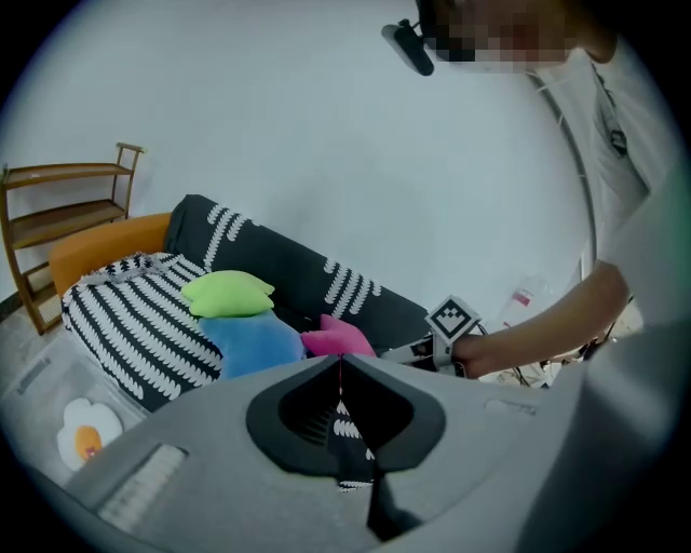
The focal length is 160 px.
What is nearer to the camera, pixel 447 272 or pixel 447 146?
pixel 447 146

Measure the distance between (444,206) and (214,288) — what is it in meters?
1.020

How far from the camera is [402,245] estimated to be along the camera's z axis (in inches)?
30.92

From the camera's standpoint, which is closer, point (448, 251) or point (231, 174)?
point (231, 174)

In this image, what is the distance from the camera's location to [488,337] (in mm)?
214

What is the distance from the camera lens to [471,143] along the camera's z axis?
589 millimetres

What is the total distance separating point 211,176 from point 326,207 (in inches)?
23.94

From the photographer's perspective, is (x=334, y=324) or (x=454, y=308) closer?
(x=454, y=308)

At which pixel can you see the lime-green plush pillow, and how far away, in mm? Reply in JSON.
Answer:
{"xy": [229, 294], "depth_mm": 417}

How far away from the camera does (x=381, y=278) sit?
2.754 ft

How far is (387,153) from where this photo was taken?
0.629m

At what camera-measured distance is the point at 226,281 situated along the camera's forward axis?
44.4 centimetres

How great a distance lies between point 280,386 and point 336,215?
730 mm

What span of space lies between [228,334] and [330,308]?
1.573 ft

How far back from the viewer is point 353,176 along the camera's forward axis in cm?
66.4

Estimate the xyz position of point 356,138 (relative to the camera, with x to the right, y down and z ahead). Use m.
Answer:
(0.068, -0.595, 0.601)

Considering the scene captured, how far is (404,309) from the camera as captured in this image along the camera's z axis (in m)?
0.852

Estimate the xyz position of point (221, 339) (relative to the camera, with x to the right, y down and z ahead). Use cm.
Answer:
(-30.3, 16.8, 34.6)
